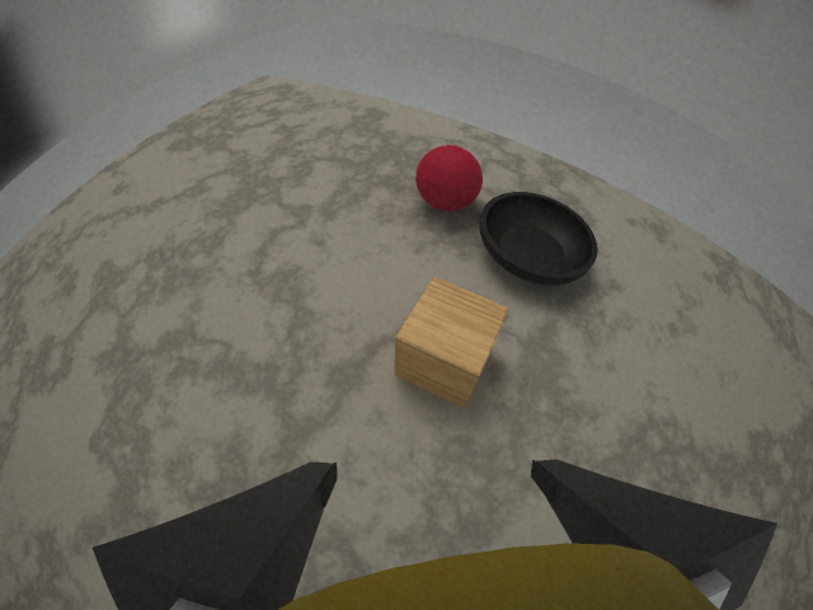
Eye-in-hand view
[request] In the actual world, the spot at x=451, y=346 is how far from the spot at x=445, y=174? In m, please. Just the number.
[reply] 0.15
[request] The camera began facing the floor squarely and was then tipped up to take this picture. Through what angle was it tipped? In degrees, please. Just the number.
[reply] 36
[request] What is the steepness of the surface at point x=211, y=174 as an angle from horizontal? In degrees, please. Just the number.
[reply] 0
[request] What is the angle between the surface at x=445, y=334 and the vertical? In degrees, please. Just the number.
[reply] 90
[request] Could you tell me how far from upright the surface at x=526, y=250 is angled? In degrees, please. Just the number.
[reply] 90
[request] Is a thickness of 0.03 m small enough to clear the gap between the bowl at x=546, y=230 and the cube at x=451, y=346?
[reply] yes
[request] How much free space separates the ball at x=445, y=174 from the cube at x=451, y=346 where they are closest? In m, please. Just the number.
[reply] 0.10
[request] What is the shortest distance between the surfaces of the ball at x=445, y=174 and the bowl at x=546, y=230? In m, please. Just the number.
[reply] 0.01
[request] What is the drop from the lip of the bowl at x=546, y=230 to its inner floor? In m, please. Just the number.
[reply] 0.02
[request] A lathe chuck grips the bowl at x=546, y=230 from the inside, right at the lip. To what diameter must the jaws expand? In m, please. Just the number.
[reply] 0.09
